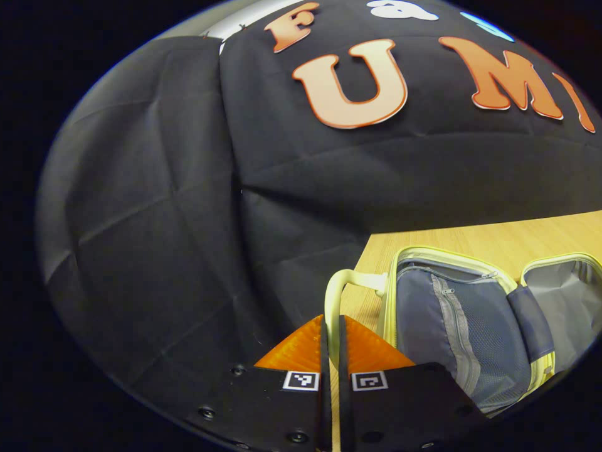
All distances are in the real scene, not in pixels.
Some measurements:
Measured point to point, pixel [295, 251] and pixel [277, 255] are 61 millimetres apart.
Seen from the camera, of pixel [163, 272] and pixel [256, 199] the further one is pixel [256, 199].
As the crow flies, pixel [401, 83] to pixel [162, 269] is 743 millimetres.
Pixel [162, 269] sits 441 millimetres from the camera.
Pixel [277, 255] sits 625 millimetres from the camera.
Measured from the camera, pixel [401, 83] is 265 millimetres away.
